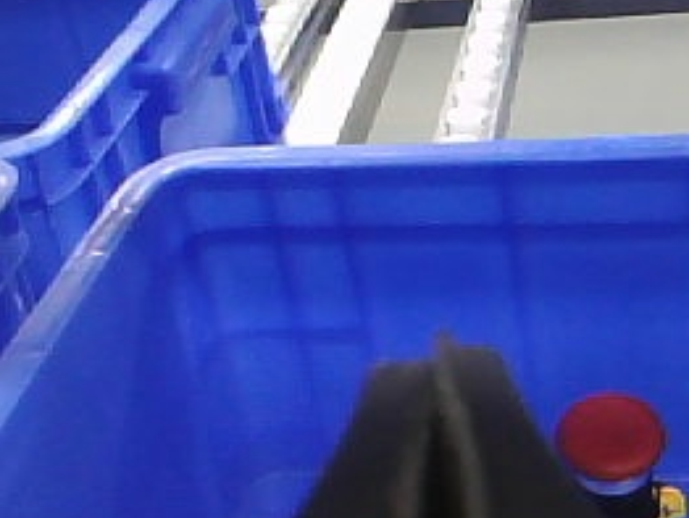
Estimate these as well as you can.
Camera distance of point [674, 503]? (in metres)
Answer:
0.492 m.
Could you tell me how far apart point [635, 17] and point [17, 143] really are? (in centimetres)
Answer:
69.9 cm.
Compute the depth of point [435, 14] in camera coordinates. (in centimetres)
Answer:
110.3 cm.
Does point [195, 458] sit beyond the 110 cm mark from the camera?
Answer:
No.
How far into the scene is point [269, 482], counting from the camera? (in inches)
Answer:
22.9 in.
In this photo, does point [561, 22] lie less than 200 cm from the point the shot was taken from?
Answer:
Yes.
